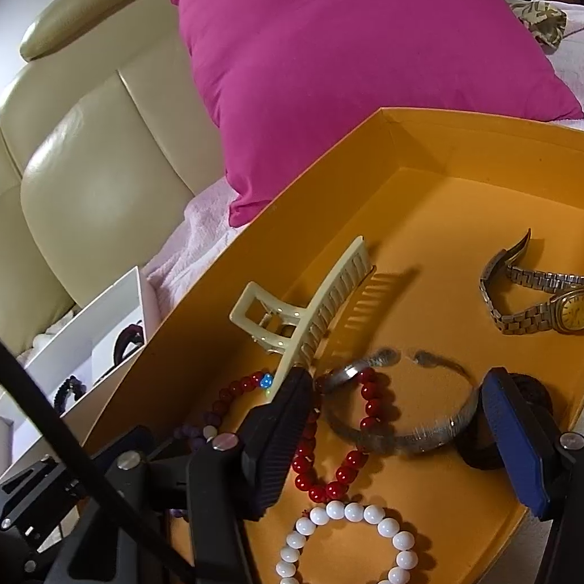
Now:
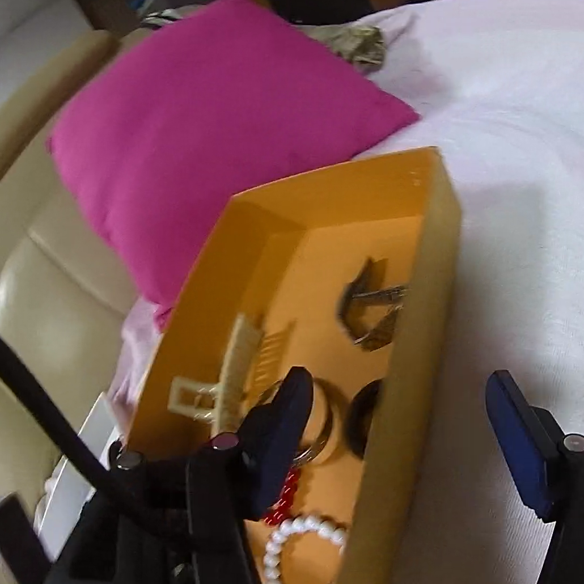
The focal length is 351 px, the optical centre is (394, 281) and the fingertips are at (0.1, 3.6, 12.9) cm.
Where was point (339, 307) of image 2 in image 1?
[486, 271]
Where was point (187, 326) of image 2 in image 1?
[277, 231]
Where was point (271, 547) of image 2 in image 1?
[303, 527]
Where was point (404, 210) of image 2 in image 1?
[573, 198]
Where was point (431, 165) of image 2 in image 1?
out of view
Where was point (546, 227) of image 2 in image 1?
out of view
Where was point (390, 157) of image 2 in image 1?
out of view
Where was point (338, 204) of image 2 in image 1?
[503, 162]
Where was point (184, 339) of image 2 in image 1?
[267, 245]
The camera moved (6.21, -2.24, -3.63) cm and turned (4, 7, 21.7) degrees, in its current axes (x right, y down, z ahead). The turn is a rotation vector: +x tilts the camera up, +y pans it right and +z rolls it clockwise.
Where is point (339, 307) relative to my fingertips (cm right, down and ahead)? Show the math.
In image 1: (486, 271)
Lens distortion: small
Without the rotation = (486, 271) rotated by (-4, -7, -21.7) degrees = (437, 270)
Parallax in x = 437 - 339 = 98 px
Pixels from centre = 437 - 394 = 43 px
Depth = (focal length × move right - pixels from centre × move ahead) / parallax = (351 × 6.21 - 43 × (-3.63)) / 98 = (2179.71 - (-156.09)) / 98 = 2335.8 / 98 = 23.8 cm
Right of the camera = (x - centre x) × depth / focal length = (339 - 394) × 23.8 / 351 = -3.7 cm
Down from the camera = (y - centre y) × depth / focal length = (307 - 281) × 23.8 / 351 = 1.8 cm
Offset = (right, down, depth) - fingertips = (-3.7, 1.8, 23.8) - (0.1, 3.6, 12.9) = (-3.8, -1.8, 10.9) cm
Between the fingers? no
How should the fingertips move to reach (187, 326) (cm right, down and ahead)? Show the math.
In image 1: (277, 231)
Lens distortion: too large to triangulate
Estimated depth ≈ 24.5 cm
Right of the camera ≈ -16.7 cm
Down from the camera ≈ 3.6 cm
Offset = (right, down, depth) - fingertips = (-16.7, 3.6, 24.5) - (0.1, 3.6, 12.9) = (-16.8, 0.0, 11.6) cm
Between the fingers? no
